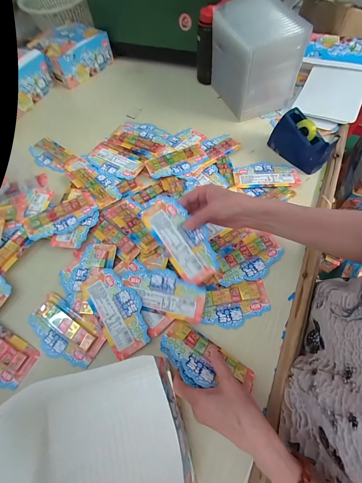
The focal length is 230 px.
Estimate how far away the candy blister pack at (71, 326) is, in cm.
40.3
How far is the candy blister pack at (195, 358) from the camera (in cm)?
35.2
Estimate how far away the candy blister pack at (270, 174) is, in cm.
54.5
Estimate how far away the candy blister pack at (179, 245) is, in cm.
38.6
